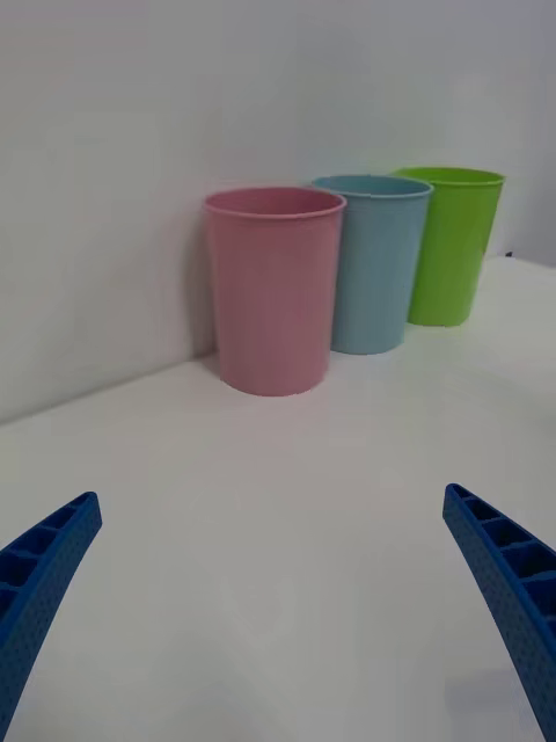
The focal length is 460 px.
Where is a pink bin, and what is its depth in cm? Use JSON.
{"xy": [272, 269], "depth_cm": 48.3}
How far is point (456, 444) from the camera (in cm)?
49.6
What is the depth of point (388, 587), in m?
0.350
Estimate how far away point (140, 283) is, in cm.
55.4
